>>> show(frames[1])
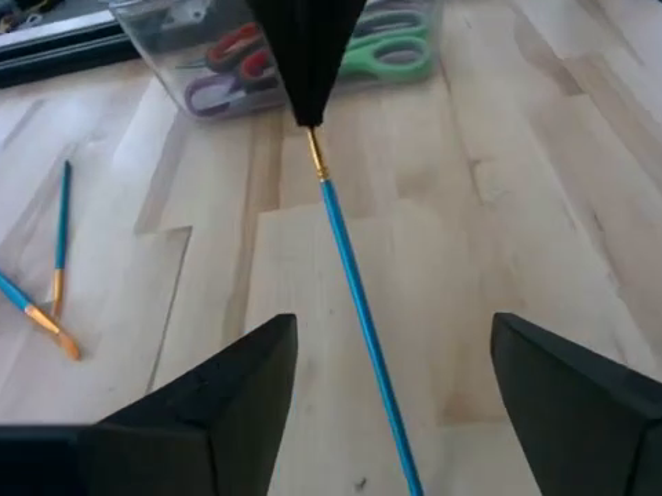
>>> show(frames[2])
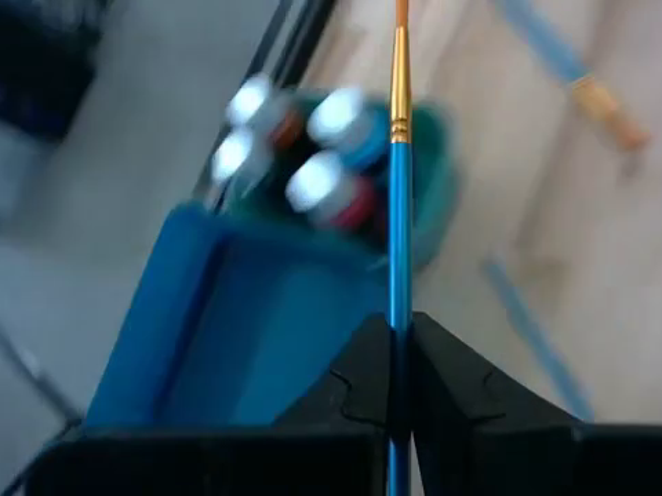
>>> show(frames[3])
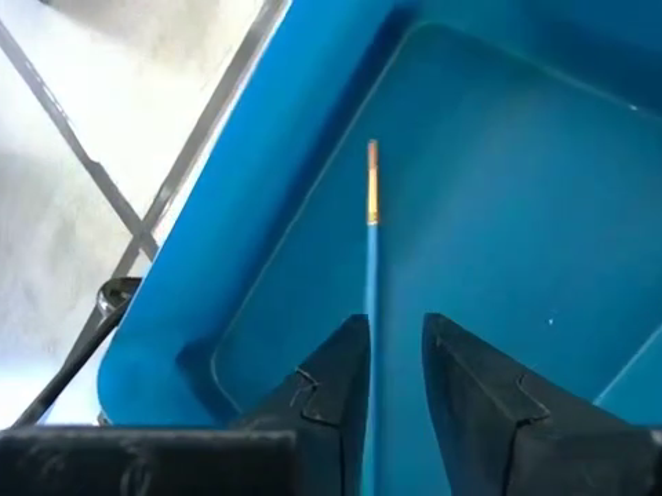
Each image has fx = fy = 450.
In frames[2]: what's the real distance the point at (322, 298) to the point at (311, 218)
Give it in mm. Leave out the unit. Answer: 99
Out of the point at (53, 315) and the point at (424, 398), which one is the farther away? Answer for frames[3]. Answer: point at (53, 315)
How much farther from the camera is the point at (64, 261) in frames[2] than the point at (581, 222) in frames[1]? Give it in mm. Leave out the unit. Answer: 1904
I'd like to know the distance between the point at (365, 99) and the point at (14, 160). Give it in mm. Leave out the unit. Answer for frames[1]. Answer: 308
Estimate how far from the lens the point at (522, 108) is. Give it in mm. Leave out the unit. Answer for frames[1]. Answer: 293
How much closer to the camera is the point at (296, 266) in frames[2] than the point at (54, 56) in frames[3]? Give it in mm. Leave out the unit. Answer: 1888
